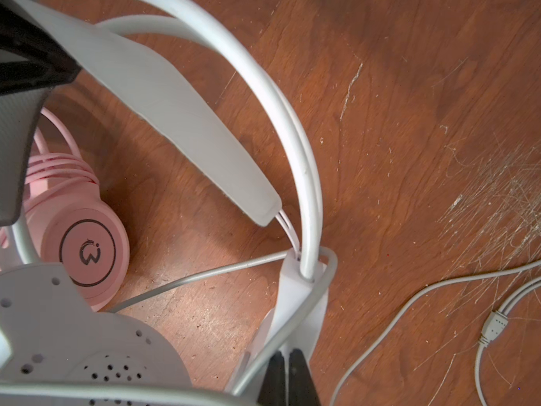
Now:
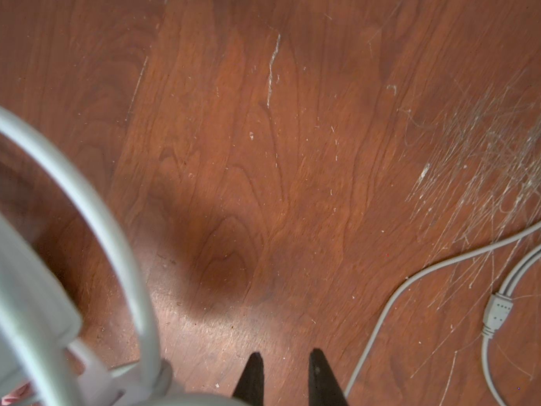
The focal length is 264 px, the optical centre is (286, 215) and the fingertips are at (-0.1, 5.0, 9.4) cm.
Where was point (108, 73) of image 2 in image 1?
[208, 60]
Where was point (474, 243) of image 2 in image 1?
[485, 267]
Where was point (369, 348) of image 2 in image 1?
[384, 339]
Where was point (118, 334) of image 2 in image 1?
[165, 288]
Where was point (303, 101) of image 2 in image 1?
[370, 122]
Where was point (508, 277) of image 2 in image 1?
[507, 300]
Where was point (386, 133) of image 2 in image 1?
[433, 163]
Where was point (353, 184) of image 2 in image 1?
[398, 199]
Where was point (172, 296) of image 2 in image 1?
[222, 263]
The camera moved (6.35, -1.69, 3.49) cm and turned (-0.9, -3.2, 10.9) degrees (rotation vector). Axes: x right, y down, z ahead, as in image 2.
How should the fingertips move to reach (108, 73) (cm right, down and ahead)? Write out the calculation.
Same point in image 1: (208, 60)
Lens distortion: small
Corrected for the turn = (208, 60) rotated by (0.9, 3.2, -10.9) degrees = (195, 73)
Parallax in x = 195 − 108 = 87 px
Pixels from centre = 195 − 286 = -91 px
Depth = (focal length × move right − pixels from centre × move ahead) ÷ parallax = (264 × 6.35 − (-91) × 3.49) ÷ 87 = (1676.4 − (-317.59)) ÷ 87 = 1993.99 ÷ 87 = 22.9 cm
Right of the camera ≈ -15.4 cm
Down from the camera ≈ -11.5 cm
Offset = (right, down, depth) − fingertips = (-15.4, -11.5, 22.9) − (-0.1, 5.0, 9.4) = (-15.3, -16.5, 13.5) cm
Would the fingertips close on that exact spot? no
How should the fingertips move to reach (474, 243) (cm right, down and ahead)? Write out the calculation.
Same point in image 1: (485, 267)
Lens distortion: small
Corrected for the turn = (485, 267) rotated by (0.9, 3.2, -10.9) degrees = (515, 223)
Parallax in x = 515 − 474 = 41 px
Pixels from centre = 515 − 286 = 229 px
Depth = (focal length × move right − pixels from centre × move ahead) ÷ parallax = (264 × 6.35 − 229 × 3.49) ÷ 41 = (1676.4 − 799.21) ÷ 41 = 877.19 ÷ 41 = 21.4 cm
Right of the camera ≈ 15.4 cm
Down from the camera ≈ 2.1 cm
Offset = (right, down, depth) − fingertips = (15.4, 2.1, 21.4) − (-0.1, 5.0, 9.4) = (15.5, -2.9, 12.0) cm
Would the fingertips close on that exact spot? no
